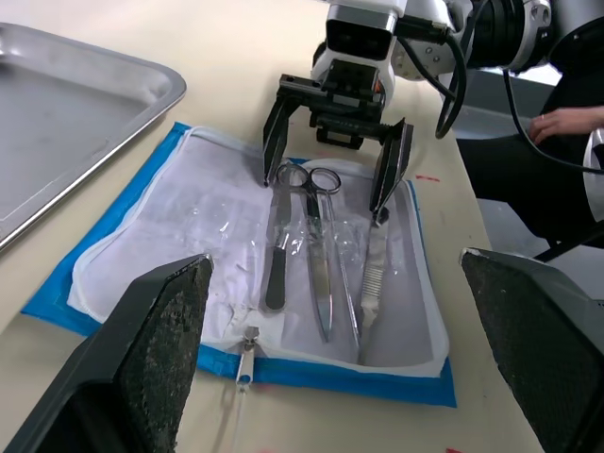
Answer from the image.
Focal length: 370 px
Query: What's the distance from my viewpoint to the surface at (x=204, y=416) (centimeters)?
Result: 14.0 cm
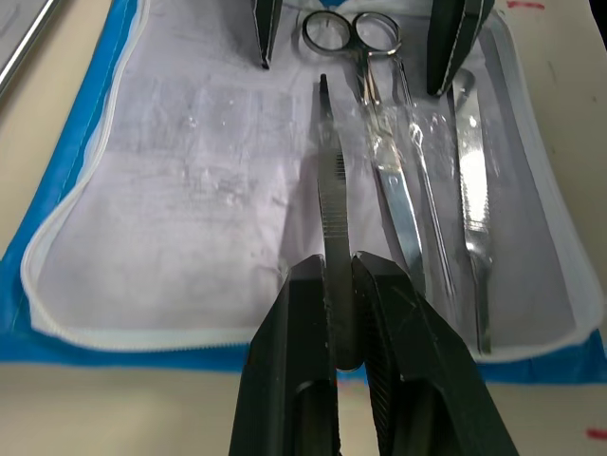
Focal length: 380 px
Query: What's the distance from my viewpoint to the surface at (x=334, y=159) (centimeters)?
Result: 13.3 cm
